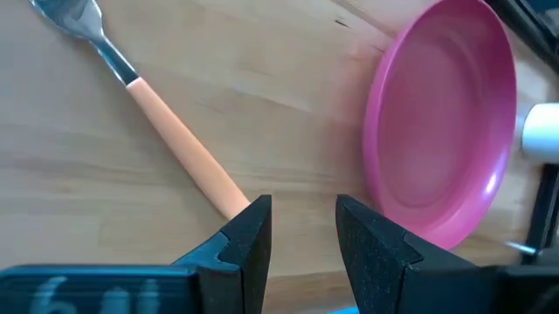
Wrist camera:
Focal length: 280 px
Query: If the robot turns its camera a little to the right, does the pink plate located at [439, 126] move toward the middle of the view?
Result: yes
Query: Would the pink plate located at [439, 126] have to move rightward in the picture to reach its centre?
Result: no
